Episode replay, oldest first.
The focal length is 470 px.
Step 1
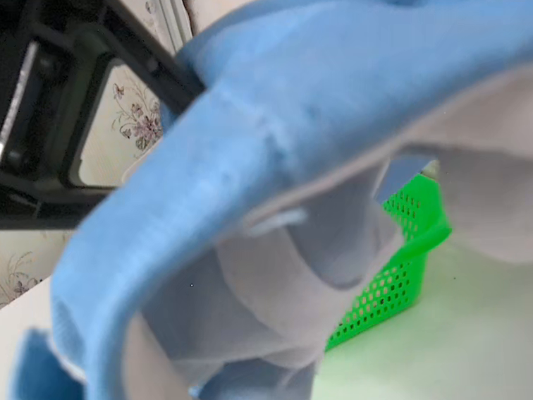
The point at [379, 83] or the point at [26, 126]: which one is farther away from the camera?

The point at [26, 126].

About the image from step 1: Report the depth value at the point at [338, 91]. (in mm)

73 mm.

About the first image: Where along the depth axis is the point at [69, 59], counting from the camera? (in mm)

110 mm.

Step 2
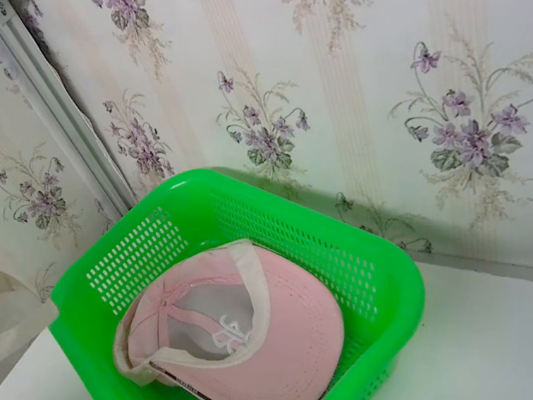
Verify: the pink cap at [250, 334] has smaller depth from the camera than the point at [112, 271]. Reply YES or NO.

YES.

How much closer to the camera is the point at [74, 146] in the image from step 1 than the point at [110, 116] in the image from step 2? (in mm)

573 mm.

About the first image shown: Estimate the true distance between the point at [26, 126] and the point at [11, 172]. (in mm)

11 mm.

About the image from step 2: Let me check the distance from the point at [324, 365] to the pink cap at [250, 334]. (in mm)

87 mm.

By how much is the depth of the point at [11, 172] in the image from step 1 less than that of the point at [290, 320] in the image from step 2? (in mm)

381 mm.

